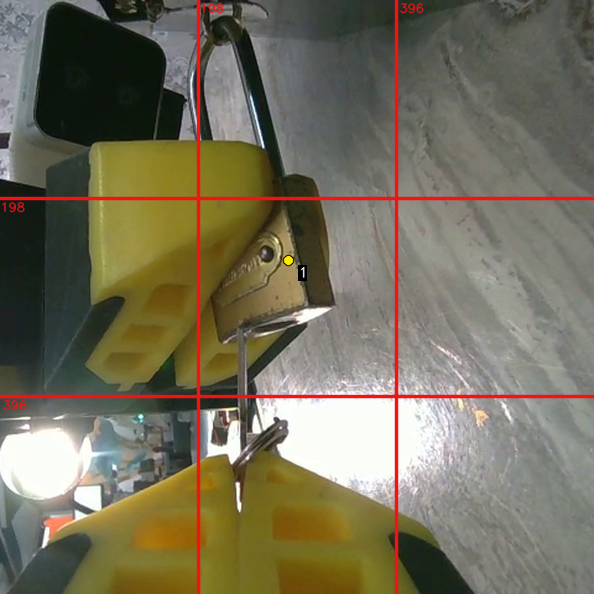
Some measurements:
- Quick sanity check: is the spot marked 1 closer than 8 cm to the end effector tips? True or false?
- true
